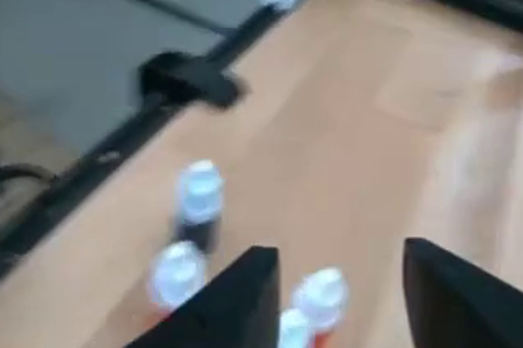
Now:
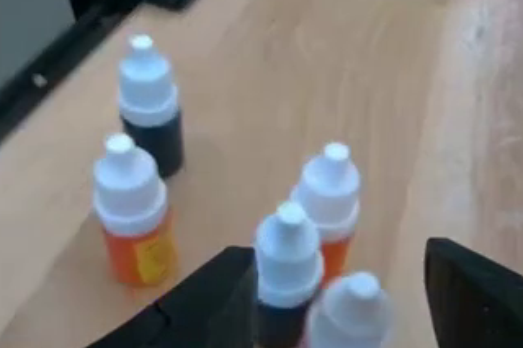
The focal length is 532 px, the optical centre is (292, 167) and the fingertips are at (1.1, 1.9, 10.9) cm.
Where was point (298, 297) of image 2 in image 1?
out of view
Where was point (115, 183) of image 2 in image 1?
[172, 275]
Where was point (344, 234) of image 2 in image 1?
[327, 329]
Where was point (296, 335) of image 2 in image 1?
out of view
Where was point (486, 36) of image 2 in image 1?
[470, 166]
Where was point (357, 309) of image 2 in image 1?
out of view
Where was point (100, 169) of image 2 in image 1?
[161, 266]
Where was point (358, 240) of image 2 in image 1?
[337, 337]
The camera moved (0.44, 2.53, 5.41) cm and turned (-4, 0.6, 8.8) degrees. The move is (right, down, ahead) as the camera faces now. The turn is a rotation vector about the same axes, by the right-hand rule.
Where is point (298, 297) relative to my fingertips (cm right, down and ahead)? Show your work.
Same point in image 1: out of view, so can't triangulate
Estimated depth ≈ 12.3 cm
Right of the camera = (x − centre x) × depth ÷ focal length = (298 − 292) × 12.3 ÷ 532 = 0.1 cm
Down from the camera = (y − centre y) × depth ÷ focal length = (297 − 167) × 12.3 ÷ 532 = 3.0 cm
From the fingertips = (right, down, depth) − fingertips = (0.1, 3.0, 12.3) − (1.1, 1.9, 10.9) = (-1.0, 1.1, 1.4) cm
Between the fingers? maybe
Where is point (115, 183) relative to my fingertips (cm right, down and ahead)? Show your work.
Same point in image 1: (172, 275)
Lens distortion: small
Without the rotation = (172, 275) rotated by (4, -0.6, -8.8) degrees = (183, 254)
Shift in y = 254 − 183 = 71 px
Pixels from centre = 254 − 167 = 87 px
Depth = (focal length × move down − pixels from centre × move ahead) ÷ shift = (532 × 2.53 − 87 × 5.41) ÷ 71 = (1345.96 − 470.67) ÷ 71 = 875.29 ÷ 71 = 12.3 cm
Right of the camera = (x − centre x) × depth ÷ focal length = (115 − 292) × 12.3 ÷ 532 = -4.1 cm
Down from the camera = (y − centre y) × depth ÷ focal length = (183 − 167) × 12.3 ÷ 532 = 0.4 cm
From the fingertips = (right, down, depth) − fingertips = (-4.1, 0.4, 12.3) − (1.1, 1.9, 10.9) = (-5.2, -1.5, 1.4) cm
Between the fingers? no
